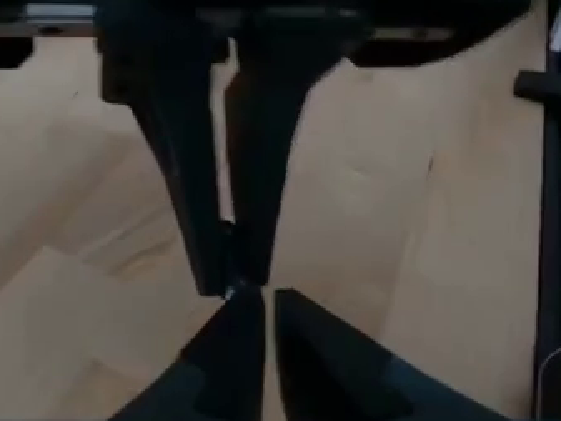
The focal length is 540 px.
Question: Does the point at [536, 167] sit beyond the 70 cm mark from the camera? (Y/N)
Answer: N

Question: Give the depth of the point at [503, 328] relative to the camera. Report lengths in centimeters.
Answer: About 22.9 cm from the camera.

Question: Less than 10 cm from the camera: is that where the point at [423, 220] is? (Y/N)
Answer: N

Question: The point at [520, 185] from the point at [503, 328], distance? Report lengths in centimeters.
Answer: About 9.9 cm apart.

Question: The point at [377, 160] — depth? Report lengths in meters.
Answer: The camera is 0.294 m from the point at [377, 160].

